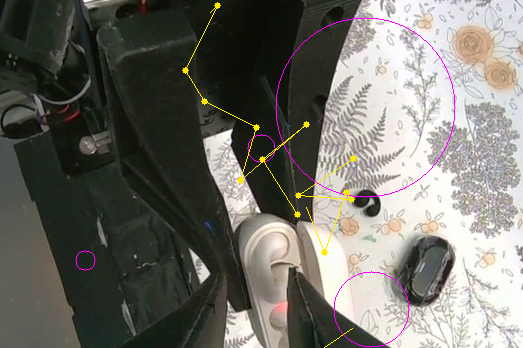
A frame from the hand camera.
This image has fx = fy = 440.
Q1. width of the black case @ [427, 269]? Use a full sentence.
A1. In reality, the black case @ [427, 269] is 1.6in wide.

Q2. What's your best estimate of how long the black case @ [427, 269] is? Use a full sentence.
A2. End to end, the black case @ [427, 269] spans about 2.6in.

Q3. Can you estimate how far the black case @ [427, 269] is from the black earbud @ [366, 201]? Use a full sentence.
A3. The actual distance between the black earbud @ [366, 201] and the black case @ [427, 269] is close to 3.2in.

